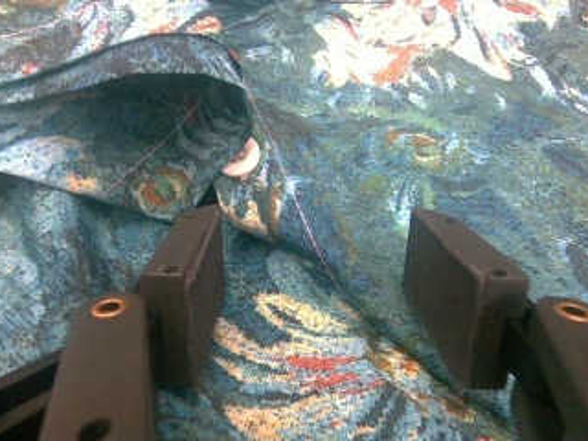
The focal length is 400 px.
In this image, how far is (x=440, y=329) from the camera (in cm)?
8.2

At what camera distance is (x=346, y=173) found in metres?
0.128

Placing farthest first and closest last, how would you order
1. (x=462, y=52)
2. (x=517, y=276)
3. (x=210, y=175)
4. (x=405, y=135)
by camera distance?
(x=462, y=52), (x=405, y=135), (x=210, y=175), (x=517, y=276)

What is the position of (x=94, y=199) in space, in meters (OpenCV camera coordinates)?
(-0.057, -0.006, 0.111)

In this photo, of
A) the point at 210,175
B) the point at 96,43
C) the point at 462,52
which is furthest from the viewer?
the point at 462,52

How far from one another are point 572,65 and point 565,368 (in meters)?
0.154

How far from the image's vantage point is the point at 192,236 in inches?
3.08

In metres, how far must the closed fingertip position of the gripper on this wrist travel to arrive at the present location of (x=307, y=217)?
0.008

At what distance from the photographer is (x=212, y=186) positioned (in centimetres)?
11.8

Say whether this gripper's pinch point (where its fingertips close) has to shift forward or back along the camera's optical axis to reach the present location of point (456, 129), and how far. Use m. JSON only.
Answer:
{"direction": "forward", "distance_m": 0.028}

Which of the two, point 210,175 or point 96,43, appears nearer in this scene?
point 96,43

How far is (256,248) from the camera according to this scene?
0.113m

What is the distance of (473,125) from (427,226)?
0.077 metres

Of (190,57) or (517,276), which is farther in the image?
(190,57)

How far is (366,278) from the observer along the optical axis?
0.112 metres

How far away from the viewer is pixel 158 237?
0.359 ft

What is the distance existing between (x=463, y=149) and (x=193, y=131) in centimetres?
9.0

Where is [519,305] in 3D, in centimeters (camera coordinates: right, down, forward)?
(3.9, 1.5, 7.0)

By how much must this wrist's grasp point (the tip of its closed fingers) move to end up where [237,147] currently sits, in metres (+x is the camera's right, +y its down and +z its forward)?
(-0.022, -0.029, 0.005)

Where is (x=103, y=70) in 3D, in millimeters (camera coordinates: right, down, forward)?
(-45, -36, 93)

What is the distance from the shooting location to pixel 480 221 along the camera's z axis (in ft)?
0.379

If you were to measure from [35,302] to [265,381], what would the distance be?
61 millimetres

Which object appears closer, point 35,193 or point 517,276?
point 517,276

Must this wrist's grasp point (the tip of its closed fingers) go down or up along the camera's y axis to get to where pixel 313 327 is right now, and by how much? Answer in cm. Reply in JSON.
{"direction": "down", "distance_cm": 2.1}

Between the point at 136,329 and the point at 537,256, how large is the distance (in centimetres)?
10.8

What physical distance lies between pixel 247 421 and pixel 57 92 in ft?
0.297

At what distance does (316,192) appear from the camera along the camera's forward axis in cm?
12.0
